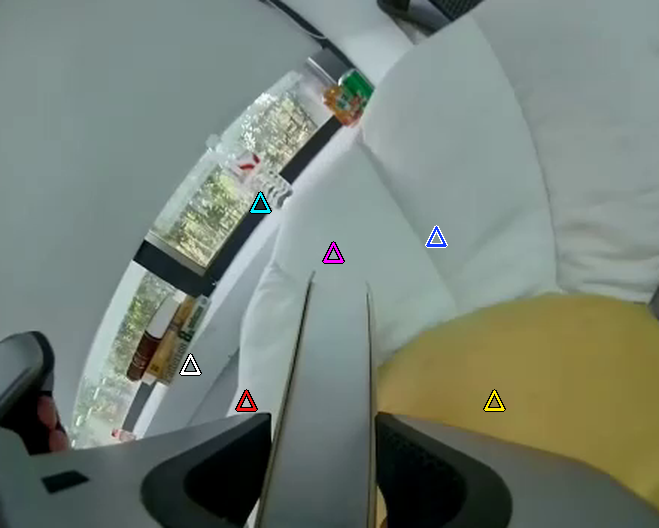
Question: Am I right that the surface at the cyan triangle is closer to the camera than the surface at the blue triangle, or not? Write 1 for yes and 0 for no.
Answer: 0

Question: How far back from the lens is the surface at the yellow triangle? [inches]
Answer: Around 6.3 inches.

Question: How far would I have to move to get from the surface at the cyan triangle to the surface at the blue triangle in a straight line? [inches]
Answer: Looks like 23.6 inches.

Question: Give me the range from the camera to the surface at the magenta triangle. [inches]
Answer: Around 13.9 inches.

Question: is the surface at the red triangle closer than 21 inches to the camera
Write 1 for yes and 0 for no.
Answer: 1

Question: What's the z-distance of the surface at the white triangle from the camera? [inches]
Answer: Depth: 16.9 inches.

